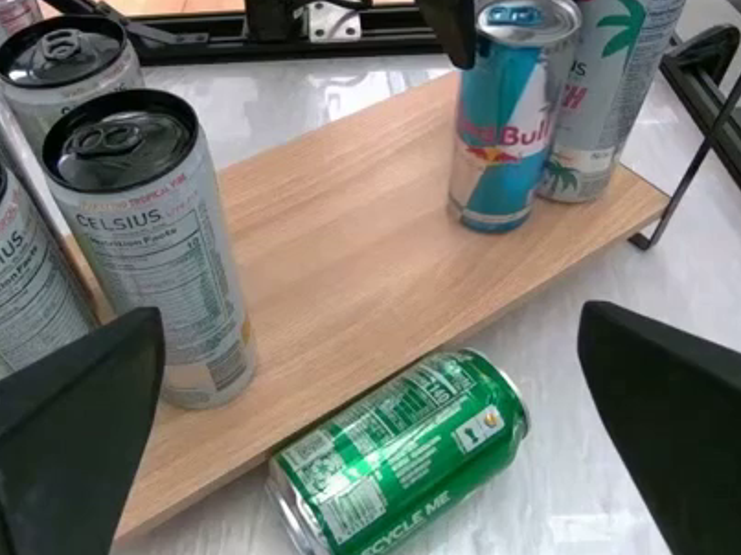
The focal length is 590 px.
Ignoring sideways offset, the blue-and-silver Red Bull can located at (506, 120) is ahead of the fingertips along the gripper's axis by 20.2 cm.
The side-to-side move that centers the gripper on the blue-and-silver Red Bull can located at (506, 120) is 8.8 cm to the right.
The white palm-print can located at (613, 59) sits 26.0 cm from the gripper's fingertips.
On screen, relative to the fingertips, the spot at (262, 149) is higher.
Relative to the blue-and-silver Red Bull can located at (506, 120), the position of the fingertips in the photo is lower.
